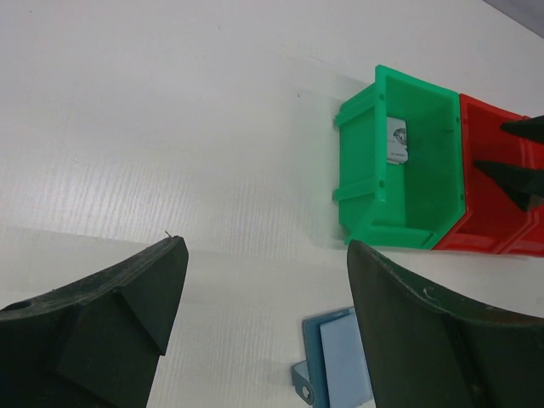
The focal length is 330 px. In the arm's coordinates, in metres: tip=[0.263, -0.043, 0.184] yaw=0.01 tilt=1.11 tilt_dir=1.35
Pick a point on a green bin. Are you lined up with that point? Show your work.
Green bin: pixel (405, 204)
Spot straight below the gripper: (193, 252)
Gap right in the image: about 0.262 m
Gap up in the image: about 0.064 m
Image right, in the arm's axes = (cos(yaw), sin(yaw)) = (cos(0.01), sin(0.01)) = (1.000, 0.010)
Image up, in the arm's axes = (-sin(yaw), cos(yaw)) = (-0.010, 1.000)
Move = gap right * image right + gap up * image up = 0.262 * (1.000, 0.010) + 0.064 * (-0.010, 1.000) = (0.261, 0.067) m
Target = tip + move = (0.263, -0.043) + (0.261, 0.067) = (0.524, 0.024) m
Length of the move = sqrt(0.261^2 + 0.067^2) = 0.269 m
Lined up (within 0.02 m)? 0.269 >= 0.02, so no
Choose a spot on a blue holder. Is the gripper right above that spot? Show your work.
Blue holder: pixel (331, 380)
Spot straight below the gripper: (193, 252)
Gap right in the image: about 0.143 m
Gap up in the image: about -0.127 m
Image right, in the arm's axes = (cos(yaw), sin(yaw)) = (cos(0.01), sin(0.01)) = (1.000, 0.010)
Image up, in the arm's axes = (-sin(yaw), cos(yaw)) = (-0.010, 1.000)
Move = gap right * image right + gap up * image up = 0.143 * (1.000, 0.010) + (-0.127) * (-0.010, 1.000) = (0.144, -0.126) m
Target = tip + move = (0.263, -0.043) + (0.144, -0.126) = (0.407, -0.169) m
Length of the move = sqrt(0.144^2 + (-0.126)^2) = 0.191 m
Lined up (within 0.02 m)? 0.191 >= 0.02, so no
